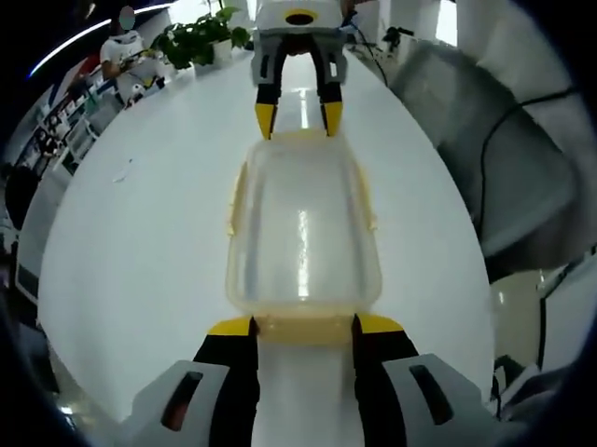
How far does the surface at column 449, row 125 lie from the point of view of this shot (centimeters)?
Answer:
25.8
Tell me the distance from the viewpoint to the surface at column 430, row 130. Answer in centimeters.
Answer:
30.5
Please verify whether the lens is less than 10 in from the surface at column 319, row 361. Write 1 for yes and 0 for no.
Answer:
1
